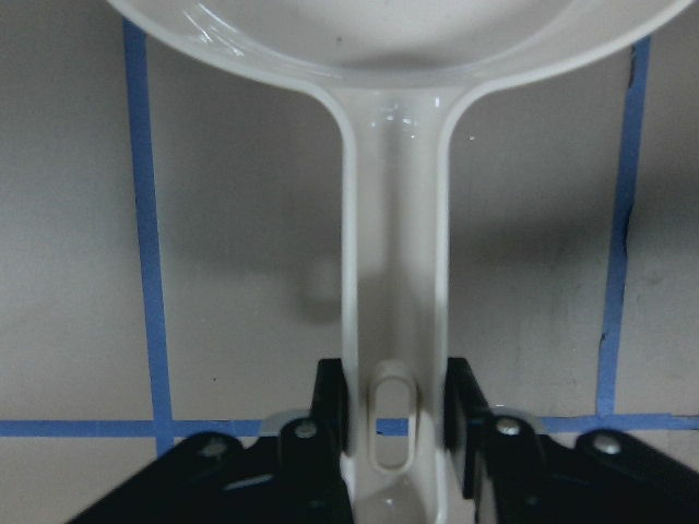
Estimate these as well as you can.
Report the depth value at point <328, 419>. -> In camera coordinates, point <328, 419> has a depth of 11.7 cm.
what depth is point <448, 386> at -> The estimated depth of point <448, 386> from the camera is 14.4 cm.
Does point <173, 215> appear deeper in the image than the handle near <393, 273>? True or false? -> true
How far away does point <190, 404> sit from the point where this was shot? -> In camera coordinates, point <190, 404> has a depth of 27.0 cm.
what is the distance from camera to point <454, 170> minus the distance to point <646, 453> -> The front-to-back separation from point <646, 453> back to point <454, 170> is 15.1 cm.
